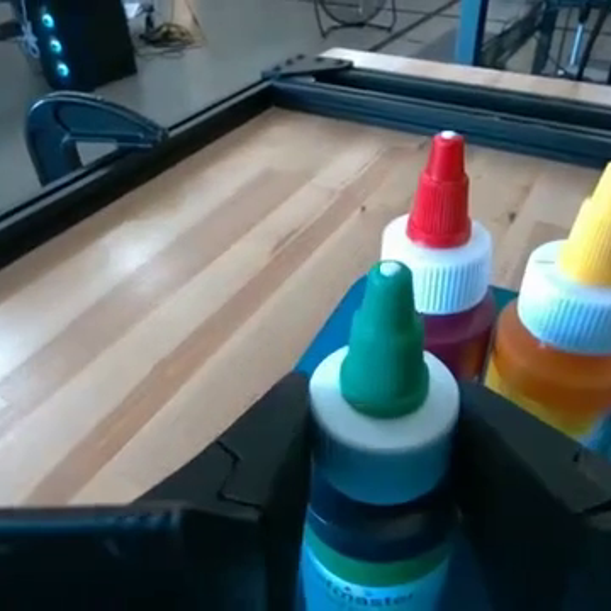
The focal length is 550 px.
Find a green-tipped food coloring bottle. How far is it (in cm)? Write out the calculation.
Location: (384, 367)
Endpoints: (318, 434), (450, 441)
Apparent span = √((450 − 318)² + (441 − 434)²) = 132 px
Real span ≈ 2.1 cm
Depth = focal length × real span / apparent span = 550 × 2.1 / 132 = 8.8 cm
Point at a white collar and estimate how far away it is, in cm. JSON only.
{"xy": [374, 499], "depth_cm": 8.9}
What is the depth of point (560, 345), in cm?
12.2
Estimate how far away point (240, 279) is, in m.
0.28
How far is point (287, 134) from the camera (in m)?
0.43
